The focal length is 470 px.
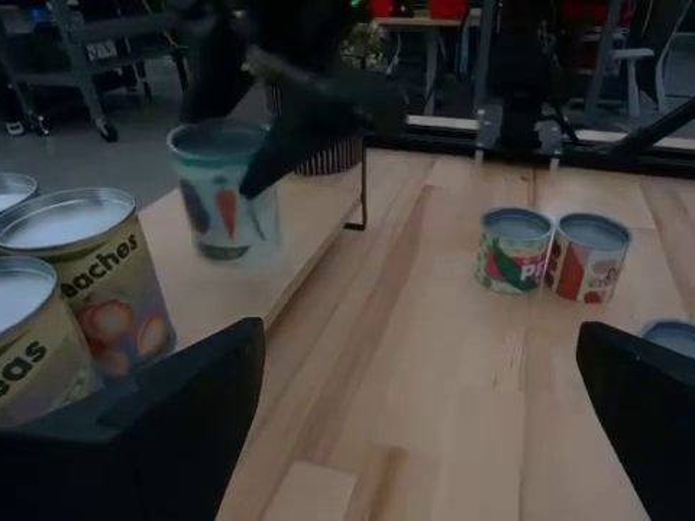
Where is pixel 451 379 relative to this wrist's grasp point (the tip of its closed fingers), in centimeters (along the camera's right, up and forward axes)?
(5.6, -6.7, 22.8)

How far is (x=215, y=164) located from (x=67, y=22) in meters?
3.708

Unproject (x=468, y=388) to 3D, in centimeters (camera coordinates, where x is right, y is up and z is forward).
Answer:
(8.7, -9.2, 32.8)

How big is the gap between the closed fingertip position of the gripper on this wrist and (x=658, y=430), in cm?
4.7

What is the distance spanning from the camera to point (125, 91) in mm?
4072

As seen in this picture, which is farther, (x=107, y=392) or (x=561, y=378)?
(x=561, y=378)

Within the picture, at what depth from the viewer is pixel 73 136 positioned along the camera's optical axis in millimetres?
3480

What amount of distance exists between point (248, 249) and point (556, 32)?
1.619 feet

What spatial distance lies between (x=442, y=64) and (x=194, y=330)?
11.760 ft

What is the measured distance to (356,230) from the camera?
0.525 metres

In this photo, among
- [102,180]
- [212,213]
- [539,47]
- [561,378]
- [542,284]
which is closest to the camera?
[212,213]

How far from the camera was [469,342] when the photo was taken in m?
0.368

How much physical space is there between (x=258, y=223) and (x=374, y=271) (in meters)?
0.167

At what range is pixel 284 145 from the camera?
0.277 m

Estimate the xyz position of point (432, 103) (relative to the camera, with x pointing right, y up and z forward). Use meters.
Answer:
(0.625, 1.152, 3.401)

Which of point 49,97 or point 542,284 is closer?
point 542,284

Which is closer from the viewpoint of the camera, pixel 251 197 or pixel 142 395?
pixel 142 395

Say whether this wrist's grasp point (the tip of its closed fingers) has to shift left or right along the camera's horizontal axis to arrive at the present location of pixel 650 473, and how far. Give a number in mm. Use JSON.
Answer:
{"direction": "right", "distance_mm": 35}

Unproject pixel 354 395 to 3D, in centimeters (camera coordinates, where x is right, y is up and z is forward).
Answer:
(0.5, -9.5, 33.0)

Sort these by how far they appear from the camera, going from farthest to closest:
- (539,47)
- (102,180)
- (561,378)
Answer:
(102,180) → (539,47) → (561,378)

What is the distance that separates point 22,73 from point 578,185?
154.95 inches

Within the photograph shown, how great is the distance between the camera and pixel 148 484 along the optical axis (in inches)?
2.54

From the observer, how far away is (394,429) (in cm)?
30.4

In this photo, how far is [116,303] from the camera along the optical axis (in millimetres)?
267

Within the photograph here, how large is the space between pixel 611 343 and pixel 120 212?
25.0 centimetres

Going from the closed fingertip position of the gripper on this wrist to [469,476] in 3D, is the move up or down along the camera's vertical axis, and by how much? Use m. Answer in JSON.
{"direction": "down", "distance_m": 0.109}

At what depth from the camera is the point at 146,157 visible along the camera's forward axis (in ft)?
10.129
